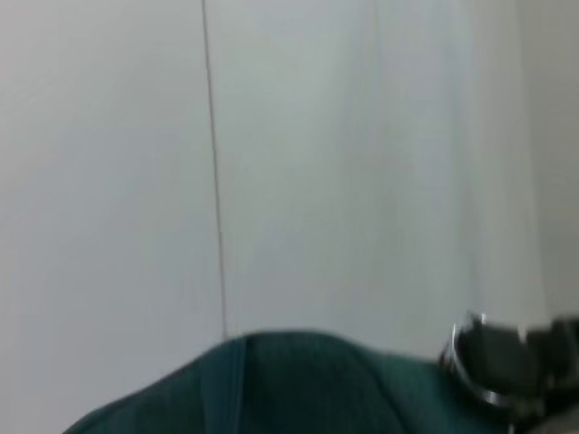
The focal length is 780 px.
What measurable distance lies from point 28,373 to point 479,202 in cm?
88.8

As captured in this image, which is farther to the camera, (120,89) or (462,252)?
(462,252)

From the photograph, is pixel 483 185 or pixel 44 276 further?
pixel 483 185

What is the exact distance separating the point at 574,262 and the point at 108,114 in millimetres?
1188

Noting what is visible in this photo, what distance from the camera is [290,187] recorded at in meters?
0.737

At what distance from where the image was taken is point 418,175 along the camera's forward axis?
3.315ft

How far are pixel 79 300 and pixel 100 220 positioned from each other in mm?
57

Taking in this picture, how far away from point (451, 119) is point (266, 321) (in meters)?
0.586

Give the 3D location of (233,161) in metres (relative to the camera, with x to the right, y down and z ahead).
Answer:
(-0.048, -0.048, 0.663)

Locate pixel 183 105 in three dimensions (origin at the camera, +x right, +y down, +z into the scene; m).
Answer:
(-0.084, -0.089, 0.616)

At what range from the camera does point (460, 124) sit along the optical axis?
1.179m

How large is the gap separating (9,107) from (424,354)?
637mm

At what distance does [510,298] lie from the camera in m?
1.303

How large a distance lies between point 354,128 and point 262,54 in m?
0.179

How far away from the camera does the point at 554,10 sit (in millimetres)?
1553

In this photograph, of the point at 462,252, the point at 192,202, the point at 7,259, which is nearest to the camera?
the point at 7,259

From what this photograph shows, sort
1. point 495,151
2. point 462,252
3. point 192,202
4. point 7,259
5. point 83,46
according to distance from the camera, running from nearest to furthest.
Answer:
point 7,259, point 83,46, point 192,202, point 462,252, point 495,151

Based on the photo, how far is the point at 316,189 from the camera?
2.547 feet

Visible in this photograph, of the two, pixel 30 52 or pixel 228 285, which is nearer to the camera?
pixel 30 52

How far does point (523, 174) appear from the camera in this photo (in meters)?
1.471

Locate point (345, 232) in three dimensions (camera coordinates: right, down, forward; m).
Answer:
(0.059, 0.017, 0.819)

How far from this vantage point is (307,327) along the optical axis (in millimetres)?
732

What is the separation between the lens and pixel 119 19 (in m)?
0.567
